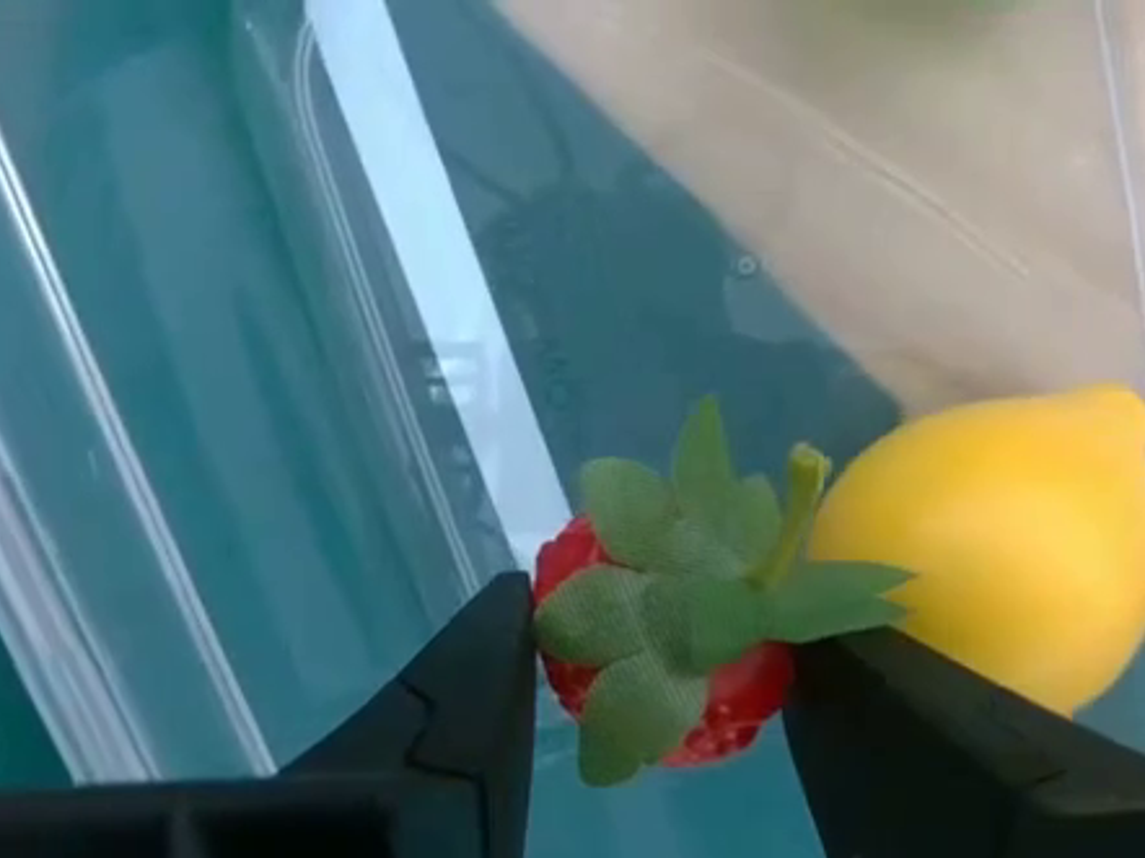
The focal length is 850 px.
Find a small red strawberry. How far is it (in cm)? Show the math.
Location: (682, 594)
Edges: (594, 463), (771, 715)
Size in pixels = √((771 − 594)² + (715 − 463)²) = 308 px
True size ≈ 3.3 cm
Distance from the camera = focal length × true size / size in pixels = 850 × 3.3 / 308 = 9.1 cm
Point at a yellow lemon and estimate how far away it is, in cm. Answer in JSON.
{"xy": [998, 496], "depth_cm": 10.2}
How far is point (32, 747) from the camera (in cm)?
15.9
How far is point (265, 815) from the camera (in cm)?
3.6
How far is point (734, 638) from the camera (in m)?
0.085
